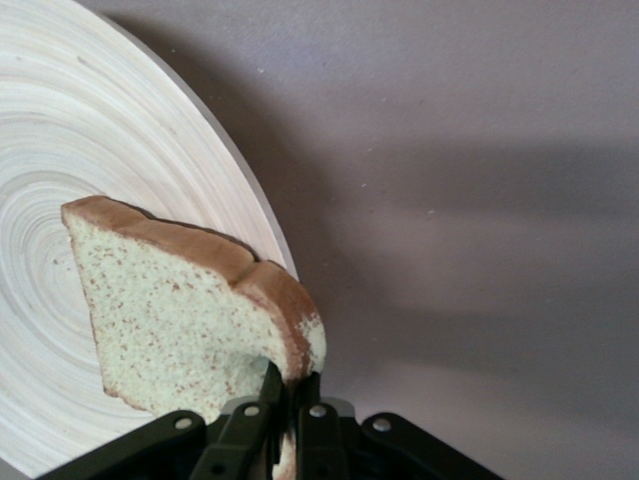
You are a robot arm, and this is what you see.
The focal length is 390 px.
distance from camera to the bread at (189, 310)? ~15 centimeters
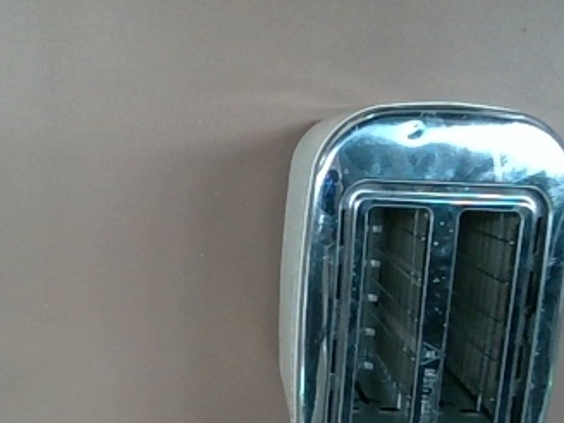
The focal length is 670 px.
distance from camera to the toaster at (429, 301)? ~39 centimeters
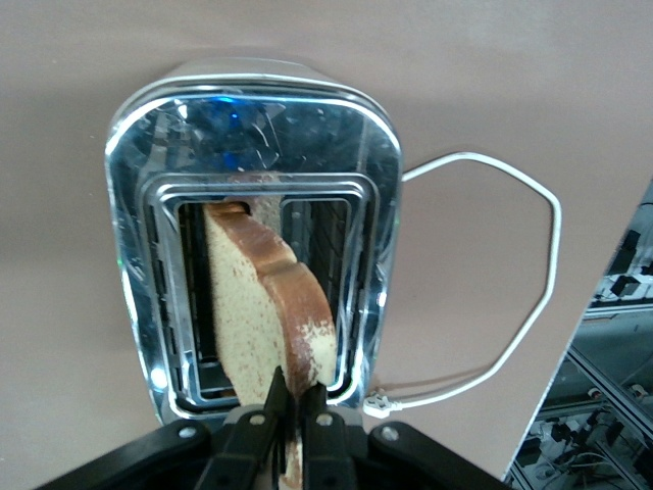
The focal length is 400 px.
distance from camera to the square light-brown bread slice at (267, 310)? ~14 centimeters
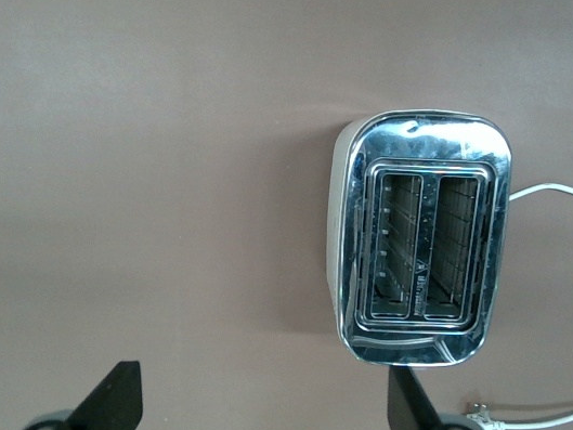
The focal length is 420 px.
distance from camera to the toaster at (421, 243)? ~39 centimeters
